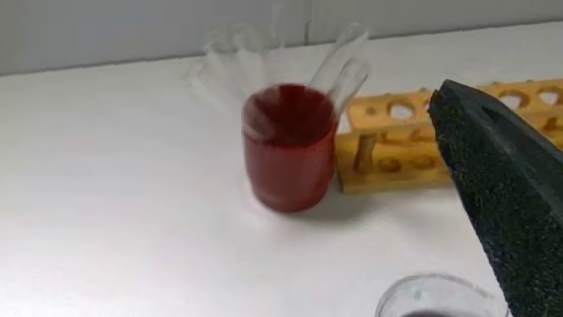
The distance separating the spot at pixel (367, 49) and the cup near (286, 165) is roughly 24.7 centimetres.
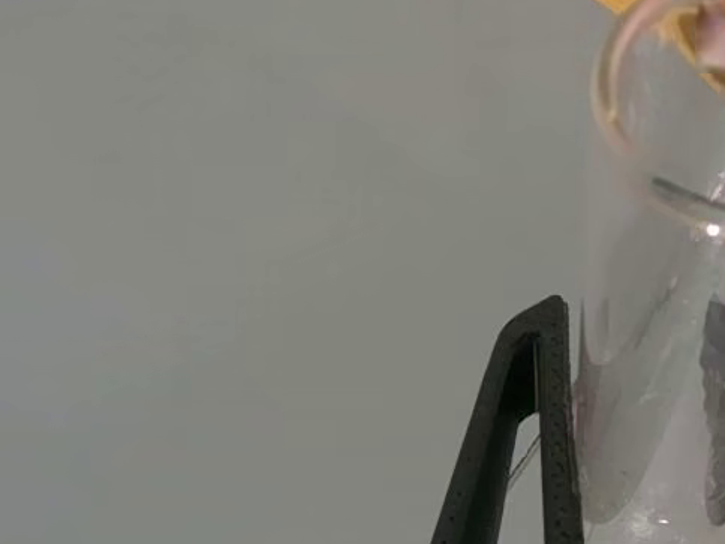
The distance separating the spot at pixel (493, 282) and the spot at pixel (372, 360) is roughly 6.4 centimetres.
